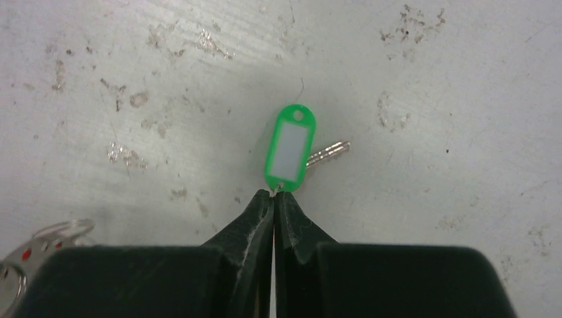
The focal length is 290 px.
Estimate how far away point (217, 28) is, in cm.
14.5
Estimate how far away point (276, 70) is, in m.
0.154
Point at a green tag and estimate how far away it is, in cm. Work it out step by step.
Position in the image: (295, 124)
Opposite edges: (270, 143), (309, 152)
Span in the image = √((309 - 270)² + (152 - 143)²) = 40 px
Physical span ≈ 2.3 cm
Depth = focal length × physical span / span in the image = 290 × 2.3 / 40 = 16.7 cm
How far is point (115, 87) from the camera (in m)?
0.146
